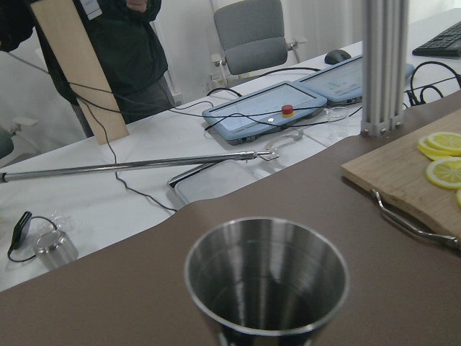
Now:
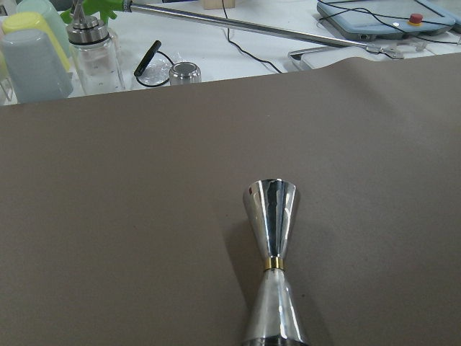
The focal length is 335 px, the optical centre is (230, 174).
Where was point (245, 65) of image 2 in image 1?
[128, 206]
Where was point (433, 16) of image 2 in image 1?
[306, 99]
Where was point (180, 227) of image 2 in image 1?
out of view
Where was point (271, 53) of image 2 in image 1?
[156, 182]
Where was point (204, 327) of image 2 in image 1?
out of view
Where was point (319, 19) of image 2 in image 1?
[206, 128]
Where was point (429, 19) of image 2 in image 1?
[302, 104]
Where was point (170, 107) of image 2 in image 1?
out of view
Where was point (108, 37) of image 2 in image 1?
out of view
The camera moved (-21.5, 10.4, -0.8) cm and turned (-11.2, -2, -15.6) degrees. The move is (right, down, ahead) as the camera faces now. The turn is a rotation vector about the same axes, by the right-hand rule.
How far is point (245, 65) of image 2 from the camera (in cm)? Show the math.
Same point in image 1: (128, 206)
Lens distortion: small
Corrected for the turn = (128, 206) rotated by (11.2, 2, 15.6) degrees = (144, 114)
Parallax in x = 144 − 245 = -101 px
Pixels from centre = 144 − 230 = -86 px
Depth = (focal length × move right − pixels from centre × move ahead) / parallax = (335 × (-21.5) − (-86) × (-0.8)) / (-101) = (-7202.5 − 68.8) / (-101) = -7271.3 / (-101) = 72.0 cm
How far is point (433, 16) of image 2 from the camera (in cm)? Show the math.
Same point in image 1: (306, 99)
Lens distortion: small
Corrected for the turn = (306, 99) rotated by (11.2, 2, 15.6) degrees = (351, 53)
Parallax in x = 351 − 433 = -82 px
Pixels from centre = 351 − 230 = 121 px
Depth = (focal length × move right − pixels from centre × move ahead) / parallax = (335 × (-21.5) − 121 × (-0.8)) / (-82) = (-7202.5 − (-96.8)) / (-82) = -7105.7 / (-82) = 86.7 cm
